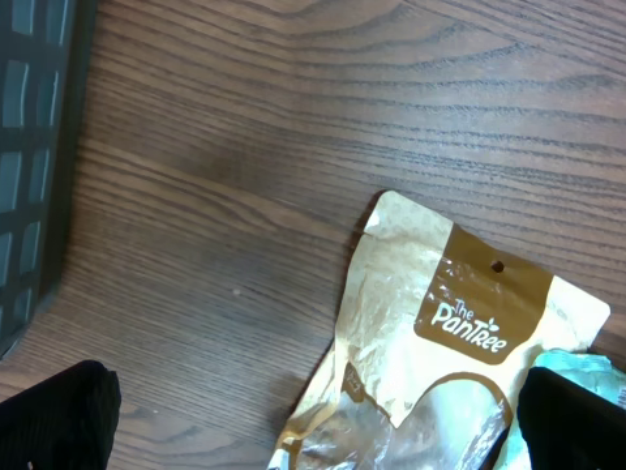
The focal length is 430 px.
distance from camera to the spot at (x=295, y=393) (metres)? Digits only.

0.273

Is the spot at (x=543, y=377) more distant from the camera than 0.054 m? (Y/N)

Y

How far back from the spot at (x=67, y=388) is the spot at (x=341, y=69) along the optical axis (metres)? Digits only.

0.149

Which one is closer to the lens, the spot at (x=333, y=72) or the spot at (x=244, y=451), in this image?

spot at (x=333, y=72)

